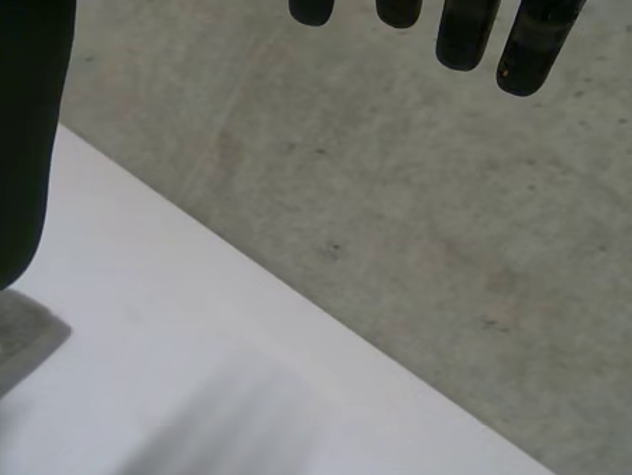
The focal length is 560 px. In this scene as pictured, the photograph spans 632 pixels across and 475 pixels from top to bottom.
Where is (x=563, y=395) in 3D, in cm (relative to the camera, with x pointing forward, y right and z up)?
(65.9, 28.6, -18.2)

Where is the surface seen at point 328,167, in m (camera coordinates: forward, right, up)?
(0.677, 0.015, 0.086)

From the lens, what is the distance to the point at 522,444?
0.68 metres

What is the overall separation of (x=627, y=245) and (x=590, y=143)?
11.8cm

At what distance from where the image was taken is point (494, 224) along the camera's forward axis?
64.0 cm

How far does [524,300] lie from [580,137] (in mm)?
191

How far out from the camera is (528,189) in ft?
2.04

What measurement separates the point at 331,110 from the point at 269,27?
127 millimetres

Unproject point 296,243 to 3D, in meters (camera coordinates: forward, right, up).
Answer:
(0.707, -0.025, -0.007)

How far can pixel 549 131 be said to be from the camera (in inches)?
23.85

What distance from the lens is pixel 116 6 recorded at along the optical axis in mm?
709

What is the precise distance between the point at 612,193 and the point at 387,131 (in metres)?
0.25

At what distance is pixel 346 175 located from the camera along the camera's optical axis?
67.3 centimetres

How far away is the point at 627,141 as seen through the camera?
589 millimetres

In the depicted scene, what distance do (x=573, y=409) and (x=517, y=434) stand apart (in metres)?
0.07

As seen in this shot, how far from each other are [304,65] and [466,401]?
451 mm

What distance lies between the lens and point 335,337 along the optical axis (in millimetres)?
673

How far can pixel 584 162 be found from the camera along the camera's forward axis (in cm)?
60.3
